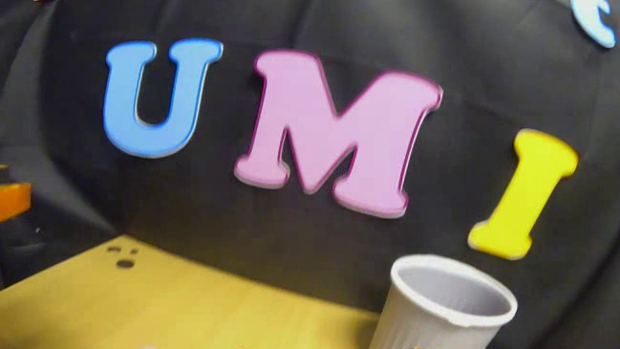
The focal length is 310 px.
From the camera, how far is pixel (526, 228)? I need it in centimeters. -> 54.0cm.
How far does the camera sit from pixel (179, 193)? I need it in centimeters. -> 71.1cm.
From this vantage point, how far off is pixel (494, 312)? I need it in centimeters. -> 41.0cm.
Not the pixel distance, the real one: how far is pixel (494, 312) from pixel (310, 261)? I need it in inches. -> 16.4in.
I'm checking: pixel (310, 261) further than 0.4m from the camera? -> Yes.
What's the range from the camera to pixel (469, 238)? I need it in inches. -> 22.8in.
